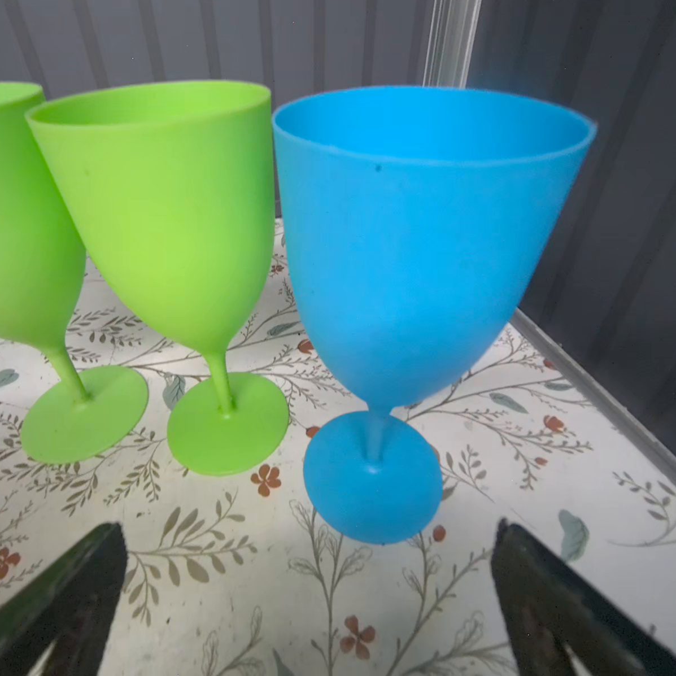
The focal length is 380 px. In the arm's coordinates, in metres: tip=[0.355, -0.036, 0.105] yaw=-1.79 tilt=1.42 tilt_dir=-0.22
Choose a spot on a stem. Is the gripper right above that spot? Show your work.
Stem: at (218, 369)
Going straight down, the gripper lands at: (314, 672)
Gap right in the picture ~ -0.053 m
Gap up in the picture ~ 0.107 m
Picture right, in the arm's axes = (cos(yaw), sin(yaw)) = (cos(-1.79), sin(-1.79)) = (-0.217, -0.976)
Picture up, in the arm's axes = (-sin(yaw), cos(yaw)) = (0.976, -0.217)
Move = gap right * picture right + gap up * picture up = -0.053 * (-0.217, -0.976) + 0.107 * (0.976, -0.217) = (0.116, 0.029) m
New position = tip + move = (0.355, -0.036) + (0.116, 0.029) = (0.471, -0.007) m
Length of the move = sqrt(0.116**2 + 0.029**2) = 0.120 m
Lined up (within 0.02 m)? 0.120 >= 0.02, so no
